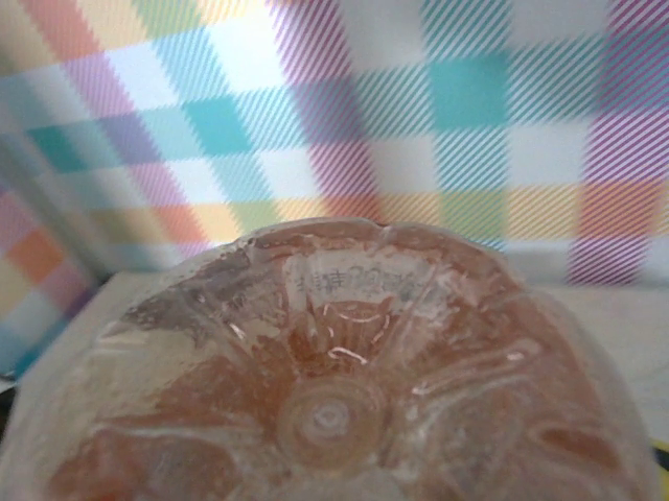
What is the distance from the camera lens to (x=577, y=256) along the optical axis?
58.0 cm

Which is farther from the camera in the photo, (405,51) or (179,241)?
(179,241)

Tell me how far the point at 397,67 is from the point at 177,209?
46.7 centimetres

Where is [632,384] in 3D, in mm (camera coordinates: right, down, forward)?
(353, 155, 473)

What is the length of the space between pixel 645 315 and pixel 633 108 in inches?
10.69

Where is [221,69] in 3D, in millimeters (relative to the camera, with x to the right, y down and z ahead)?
(-143, -241, 539)

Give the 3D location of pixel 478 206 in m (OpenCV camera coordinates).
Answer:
(0.207, -0.064, 0.571)

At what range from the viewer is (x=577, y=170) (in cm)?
50.0

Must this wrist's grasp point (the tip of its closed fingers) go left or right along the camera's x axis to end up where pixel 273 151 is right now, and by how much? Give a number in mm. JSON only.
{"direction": "left", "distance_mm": 84}

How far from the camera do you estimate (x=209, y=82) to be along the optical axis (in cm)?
55.6

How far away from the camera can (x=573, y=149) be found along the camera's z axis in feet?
1.589

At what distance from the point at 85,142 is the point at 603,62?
753mm

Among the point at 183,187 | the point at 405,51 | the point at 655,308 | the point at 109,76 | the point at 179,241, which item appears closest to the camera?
the point at 405,51

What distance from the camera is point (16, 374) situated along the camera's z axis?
793 mm

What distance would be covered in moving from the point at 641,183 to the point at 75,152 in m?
0.862

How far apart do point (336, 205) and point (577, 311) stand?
1.228ft

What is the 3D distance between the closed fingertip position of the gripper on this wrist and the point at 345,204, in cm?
55.0

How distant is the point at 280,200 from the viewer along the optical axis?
2.179 ft

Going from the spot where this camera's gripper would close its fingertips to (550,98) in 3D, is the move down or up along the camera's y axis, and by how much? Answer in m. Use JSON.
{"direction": "up", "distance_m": 0.206}

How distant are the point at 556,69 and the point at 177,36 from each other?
455mm

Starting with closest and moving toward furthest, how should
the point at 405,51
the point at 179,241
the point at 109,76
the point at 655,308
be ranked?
the point at 405,51
the point at 655,308
the point at 109,76
the point at 179,241

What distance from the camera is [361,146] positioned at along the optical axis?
0.559 meters

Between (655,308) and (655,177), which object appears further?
(655,308)

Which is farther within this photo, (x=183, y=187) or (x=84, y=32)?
(x=183, y=187)

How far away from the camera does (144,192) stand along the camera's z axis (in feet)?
2.430

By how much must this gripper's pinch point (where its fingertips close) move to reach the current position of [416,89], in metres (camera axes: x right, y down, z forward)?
(0.102, -0.229, 0.395)

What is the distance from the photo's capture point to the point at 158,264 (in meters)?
0.878
